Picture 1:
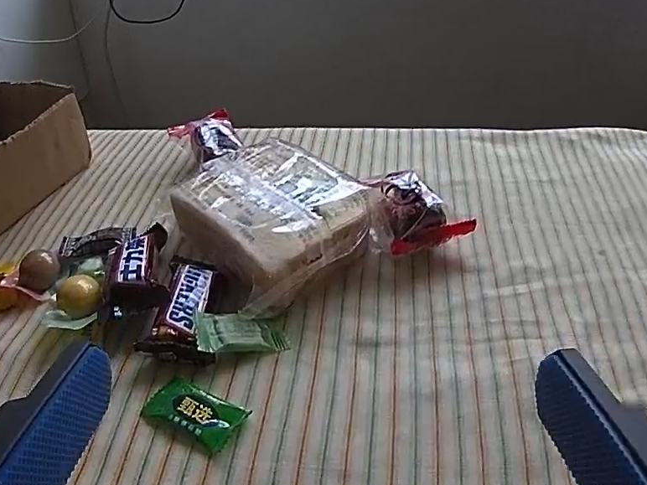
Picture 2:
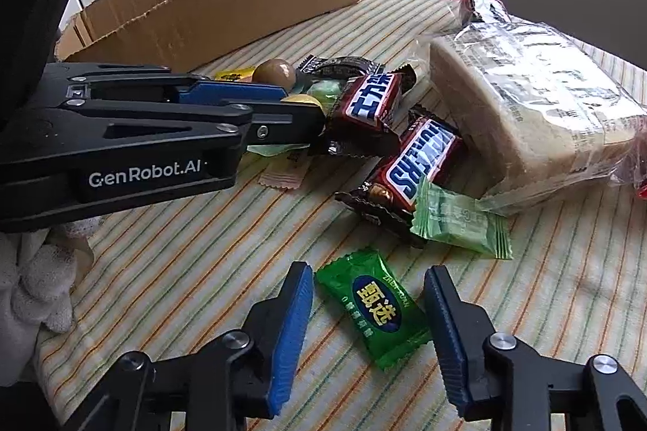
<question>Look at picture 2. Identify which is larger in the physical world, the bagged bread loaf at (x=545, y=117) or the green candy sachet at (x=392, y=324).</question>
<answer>The bagged bread loaf.</answer>
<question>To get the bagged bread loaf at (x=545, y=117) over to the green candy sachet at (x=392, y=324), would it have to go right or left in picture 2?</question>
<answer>Left.</answer>
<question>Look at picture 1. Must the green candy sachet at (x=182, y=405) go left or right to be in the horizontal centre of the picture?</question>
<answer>Right.</answer>
